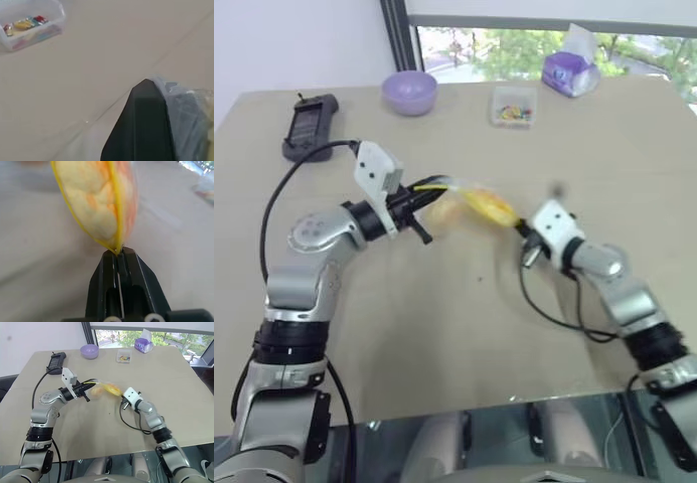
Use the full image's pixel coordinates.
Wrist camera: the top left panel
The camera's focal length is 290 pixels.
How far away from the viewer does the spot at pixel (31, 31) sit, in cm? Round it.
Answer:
It's 41 centimetres away.
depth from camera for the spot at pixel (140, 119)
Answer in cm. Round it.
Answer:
Its depth is about 7 centimetres.
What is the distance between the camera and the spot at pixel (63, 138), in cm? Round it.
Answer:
26 centimetres or so.
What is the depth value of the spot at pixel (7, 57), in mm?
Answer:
Roughly 387 millimetres.
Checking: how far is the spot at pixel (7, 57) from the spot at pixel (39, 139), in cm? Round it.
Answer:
They're about 17 centimetres apart.
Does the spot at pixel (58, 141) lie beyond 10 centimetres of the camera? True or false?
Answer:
true
